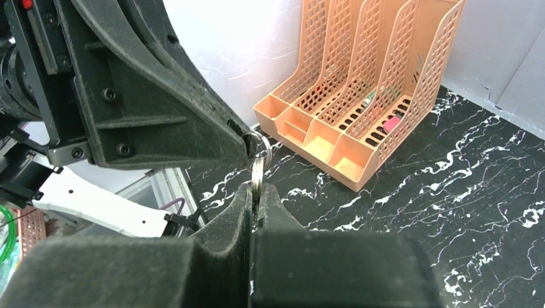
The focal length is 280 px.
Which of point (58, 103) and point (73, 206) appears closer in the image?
point (58, 103)

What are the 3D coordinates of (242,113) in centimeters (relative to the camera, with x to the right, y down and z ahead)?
(-8.9, -12.6, 82.0)

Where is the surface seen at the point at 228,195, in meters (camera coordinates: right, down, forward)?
(-0.110, 0.095, 0.690)

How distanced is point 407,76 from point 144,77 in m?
0.70

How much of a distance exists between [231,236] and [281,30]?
721mm

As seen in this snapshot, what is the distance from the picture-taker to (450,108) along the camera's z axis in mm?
693

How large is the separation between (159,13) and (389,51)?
0.54 meters

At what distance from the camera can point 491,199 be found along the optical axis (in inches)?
21.22

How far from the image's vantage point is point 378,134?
2.262 feet

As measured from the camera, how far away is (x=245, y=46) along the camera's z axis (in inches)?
27.14

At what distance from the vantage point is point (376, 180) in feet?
2.04

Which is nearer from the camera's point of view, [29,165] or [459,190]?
[29,165]

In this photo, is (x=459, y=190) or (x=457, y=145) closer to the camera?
(x=459, y=190)

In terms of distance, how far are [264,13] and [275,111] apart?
24.0 centimetres

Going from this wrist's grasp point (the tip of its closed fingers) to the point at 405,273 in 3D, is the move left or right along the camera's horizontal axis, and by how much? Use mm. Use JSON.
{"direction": "right", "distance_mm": 23}

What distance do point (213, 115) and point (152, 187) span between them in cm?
70.8

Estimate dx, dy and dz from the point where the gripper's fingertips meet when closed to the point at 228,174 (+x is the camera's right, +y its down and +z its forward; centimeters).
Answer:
(-10.8, 2.9, 58.0)

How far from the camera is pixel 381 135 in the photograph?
2.251 feet

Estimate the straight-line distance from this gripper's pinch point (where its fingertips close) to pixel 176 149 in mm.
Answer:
47

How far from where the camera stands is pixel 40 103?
137 millimetres

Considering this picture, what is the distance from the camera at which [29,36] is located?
12.7 centimetres

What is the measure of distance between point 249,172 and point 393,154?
0.35 m

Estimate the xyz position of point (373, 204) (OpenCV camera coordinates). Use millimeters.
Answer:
(212, 101, 590)

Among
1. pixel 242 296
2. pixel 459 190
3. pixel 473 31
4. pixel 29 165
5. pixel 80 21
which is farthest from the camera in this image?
pixel 473 31

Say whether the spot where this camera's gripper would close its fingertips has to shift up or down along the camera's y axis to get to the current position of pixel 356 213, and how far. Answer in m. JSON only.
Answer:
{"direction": "down", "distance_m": 0.103}

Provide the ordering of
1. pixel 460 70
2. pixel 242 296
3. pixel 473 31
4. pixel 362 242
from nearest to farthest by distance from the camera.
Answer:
pixel 362 242
pixel 242 296
pixel 473 31
pixel 460 70

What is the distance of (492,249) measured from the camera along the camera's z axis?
489 mm
